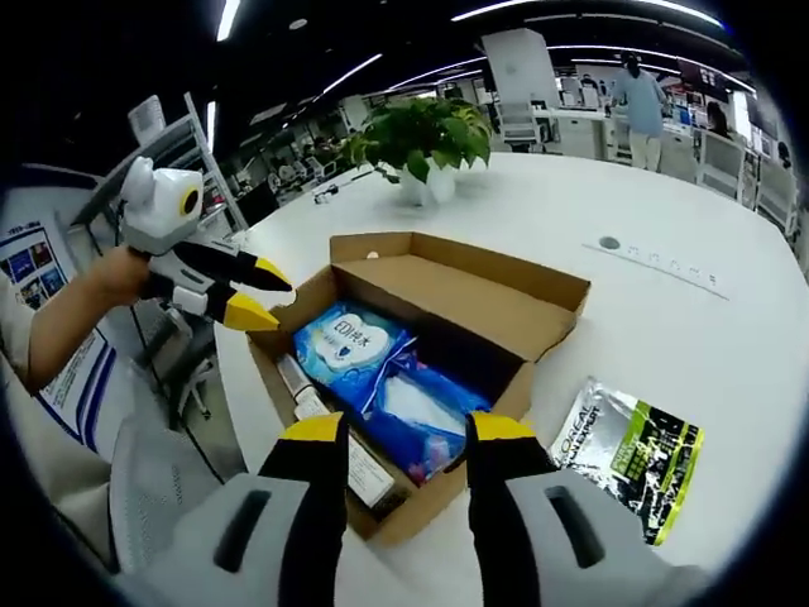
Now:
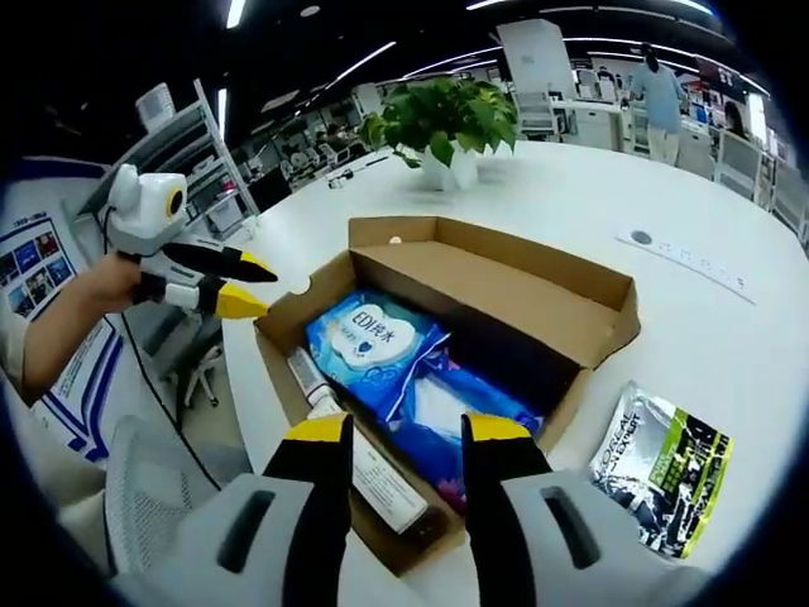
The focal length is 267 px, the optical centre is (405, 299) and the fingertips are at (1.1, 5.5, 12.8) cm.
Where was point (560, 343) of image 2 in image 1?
[508, 341]
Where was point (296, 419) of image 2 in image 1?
[287, 417]
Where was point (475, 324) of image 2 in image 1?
[438, 328]
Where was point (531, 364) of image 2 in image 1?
[484, 361]
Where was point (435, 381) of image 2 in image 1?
[404, 378]
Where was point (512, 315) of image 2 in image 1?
[471, 320]
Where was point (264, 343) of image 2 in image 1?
[256, 350]
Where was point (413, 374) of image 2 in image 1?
[385, 373]
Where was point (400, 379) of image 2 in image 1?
[374, 377]
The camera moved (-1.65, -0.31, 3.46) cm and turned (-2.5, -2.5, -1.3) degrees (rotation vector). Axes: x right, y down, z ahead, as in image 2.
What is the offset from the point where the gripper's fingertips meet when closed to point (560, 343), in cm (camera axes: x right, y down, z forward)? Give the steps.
Same point in image 1: (508, 341)
Lens distortion: too large to triangulate
Estimated depth ≈ 14.8 cm
Right of the camera ≈ 9.9 cm
Down from the camera ≈ 2.8 cm
From the fingertips = (right, down, depth) - fingertips = (9.9, 2.8, 14.8) - (1.1, 5.5, 12.8) = (8.8, -2.7, 2.0) cm
Would closing now pinch that exact spot? no
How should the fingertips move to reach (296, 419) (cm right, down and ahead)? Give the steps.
Same point in image 1: (287, 417)
Lens distortion: too large to triangulate
Estimated depth ≈ 18.0 cm
Right of the camera ≈ -8.5 cm
Down from the camera ≈ 9.3 cm
From the fingertips = (right, down, depth) - fingertips = (-8.5, 9.3, 18.0) - (1.1, 5.5, 12.8) = (-9.6, 3.8, 5.2) cm
Would closing now pinch that exact spot? no
